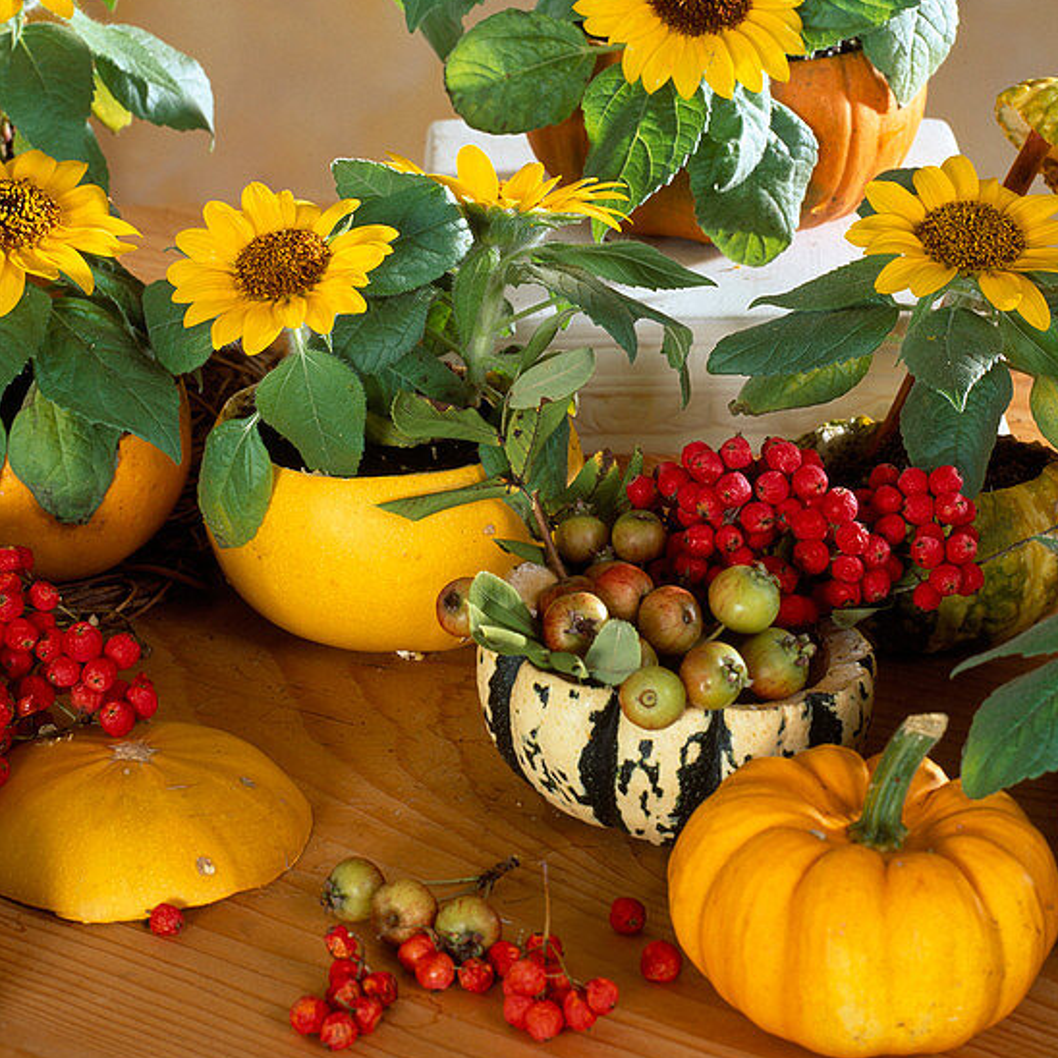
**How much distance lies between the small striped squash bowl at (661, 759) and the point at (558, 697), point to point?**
3.9 cm.

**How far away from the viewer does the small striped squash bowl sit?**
98.8 cm.

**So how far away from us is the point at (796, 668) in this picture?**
99.1 cm.

